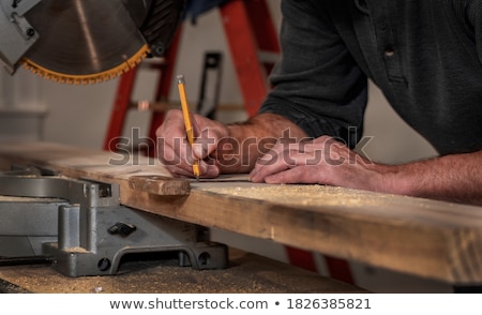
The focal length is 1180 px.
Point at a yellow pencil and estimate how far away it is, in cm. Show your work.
Location: (187, 121)
Opposite edges: (179, 75), (198, 179)
Span in the image = √((198 - 179)² + (179 - 75)²) = 106 px
Actual span ≈ 16.0 cm
Distance = focal length · actual span / span in the image = 1180 · 16.0 / 106 = 178.1 cm
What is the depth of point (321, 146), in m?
1.74
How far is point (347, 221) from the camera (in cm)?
134.9
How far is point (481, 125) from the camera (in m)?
1.95
